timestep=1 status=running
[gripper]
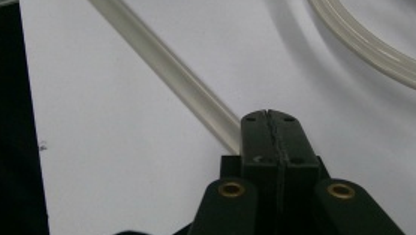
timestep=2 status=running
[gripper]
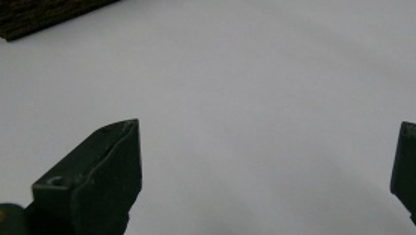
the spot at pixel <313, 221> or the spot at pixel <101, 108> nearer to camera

spot at pixel <313, 221>

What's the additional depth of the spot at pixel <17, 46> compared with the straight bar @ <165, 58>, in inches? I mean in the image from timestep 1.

4.5

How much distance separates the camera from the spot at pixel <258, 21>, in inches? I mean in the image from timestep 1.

6.3

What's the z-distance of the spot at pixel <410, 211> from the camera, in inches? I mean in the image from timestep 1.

3.8

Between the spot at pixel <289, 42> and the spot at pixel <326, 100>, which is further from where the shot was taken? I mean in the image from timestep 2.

spot at pixel <289, 42>

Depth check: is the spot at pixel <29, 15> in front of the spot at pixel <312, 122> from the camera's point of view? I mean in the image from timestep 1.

No.

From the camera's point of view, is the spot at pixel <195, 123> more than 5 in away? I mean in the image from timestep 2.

Yes.

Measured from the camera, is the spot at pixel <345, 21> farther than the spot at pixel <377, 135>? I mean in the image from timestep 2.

Yes.

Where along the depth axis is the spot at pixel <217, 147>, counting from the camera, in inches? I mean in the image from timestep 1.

4.7

